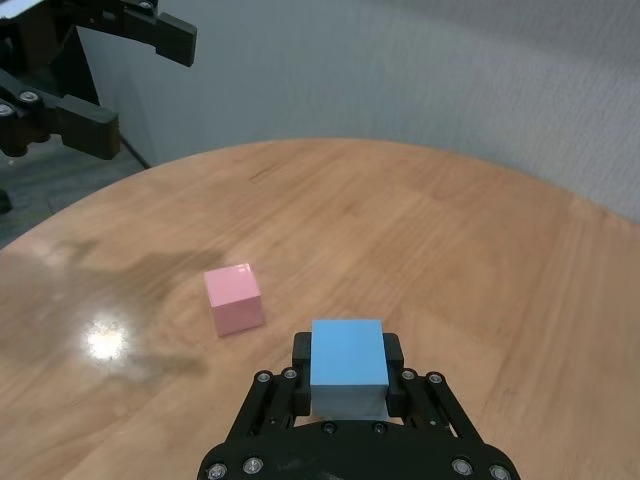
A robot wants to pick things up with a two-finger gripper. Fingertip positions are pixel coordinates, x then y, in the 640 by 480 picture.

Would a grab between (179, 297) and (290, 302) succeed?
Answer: Yes

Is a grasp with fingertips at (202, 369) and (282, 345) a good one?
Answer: No

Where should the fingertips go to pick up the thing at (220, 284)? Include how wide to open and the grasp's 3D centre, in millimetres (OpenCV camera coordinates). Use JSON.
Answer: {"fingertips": [[193, 317], [272, 298]], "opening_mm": 52, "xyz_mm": [-56, 43, 260]}

